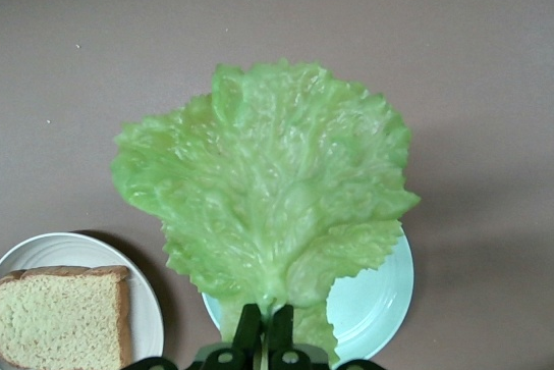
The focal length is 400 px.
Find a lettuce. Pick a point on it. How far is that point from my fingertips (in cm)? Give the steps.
Where the fingertips would meet: at (269, 329), depth ≈ 16.4 cm
Lettuce: at (271, 179), depth ≈ 14.6 cm
Ahead = object depth - fingertip depth = 14.6 - 16.4 = -1.8 cm
Right of the fingertips ≈ 0.2 cm
Down from the fingertips ≈ -6.2 cm
Straight-line distance = sqrt(ahead^2 + right^2 + down^2) = sqrt((-1.8)^2 + 0.2^2 + (-6.2)^2) = 6.5 cm
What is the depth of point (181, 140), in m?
0.146
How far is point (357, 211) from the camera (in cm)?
14.9
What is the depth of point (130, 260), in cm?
38.6
